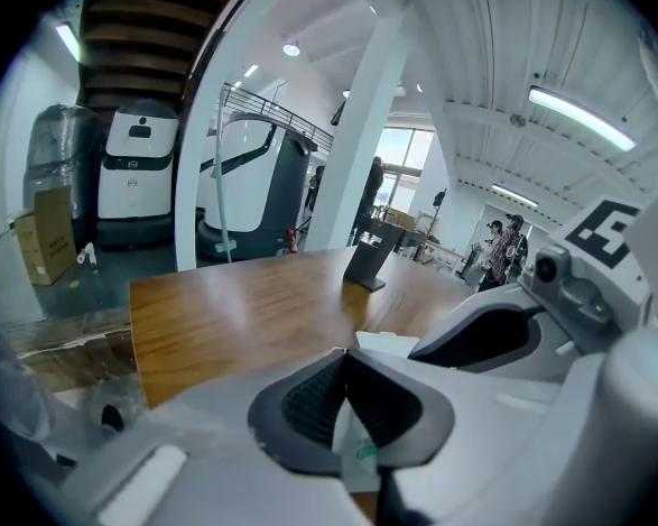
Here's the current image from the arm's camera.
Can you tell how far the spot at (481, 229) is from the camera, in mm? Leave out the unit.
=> 3817
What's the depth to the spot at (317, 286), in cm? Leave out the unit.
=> 35.1
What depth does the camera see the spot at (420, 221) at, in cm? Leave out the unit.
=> 472.8
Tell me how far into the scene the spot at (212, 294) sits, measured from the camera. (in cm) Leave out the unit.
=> 23.7
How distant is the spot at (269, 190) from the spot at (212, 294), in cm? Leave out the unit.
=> 104.5
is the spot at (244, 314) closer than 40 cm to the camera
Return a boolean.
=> True
